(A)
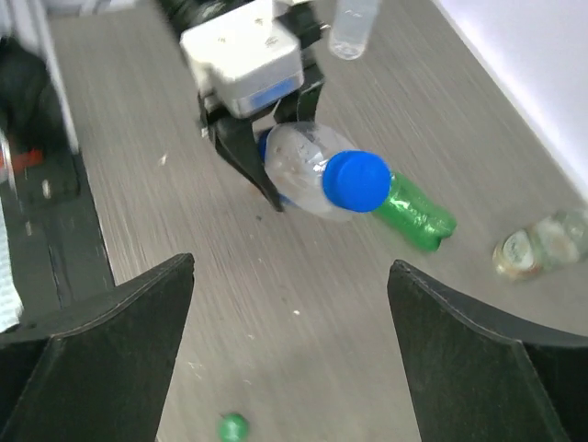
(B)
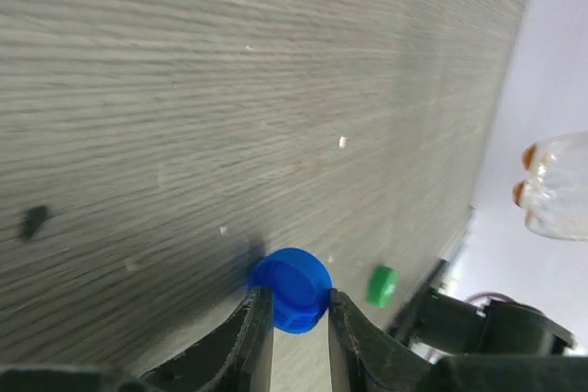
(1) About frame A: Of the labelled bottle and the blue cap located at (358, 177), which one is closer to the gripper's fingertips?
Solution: blue cap
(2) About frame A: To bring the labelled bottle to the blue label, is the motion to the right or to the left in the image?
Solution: left
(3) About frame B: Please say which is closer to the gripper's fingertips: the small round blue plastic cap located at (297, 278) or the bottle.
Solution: small round blue plastic cap
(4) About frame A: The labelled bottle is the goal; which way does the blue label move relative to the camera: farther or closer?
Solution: farther
